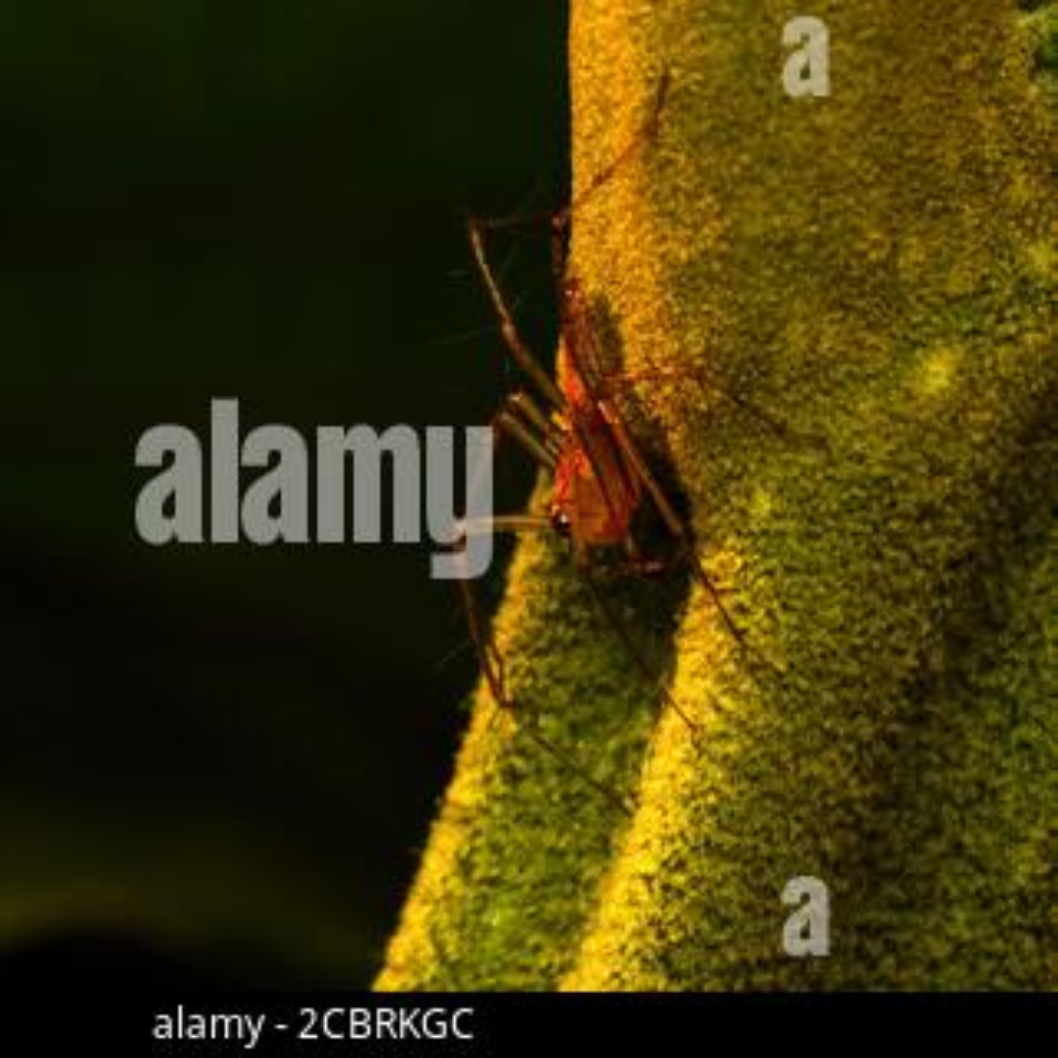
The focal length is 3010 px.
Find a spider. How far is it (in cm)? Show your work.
Pixel: (580, 454)
Endpoints: (560, 209), (619, 805)
Size in pixels = sqrt((619 - 560)^2 + (805 - 209)^2) = 599 px
Physical size: about 1.8 cm
Depth = focal length * physical size / size in pixels = 3010 * 1.8 / 599 = 9.0 cm
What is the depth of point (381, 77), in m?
0.10
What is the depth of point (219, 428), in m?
0.10
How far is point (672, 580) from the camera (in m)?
0.09
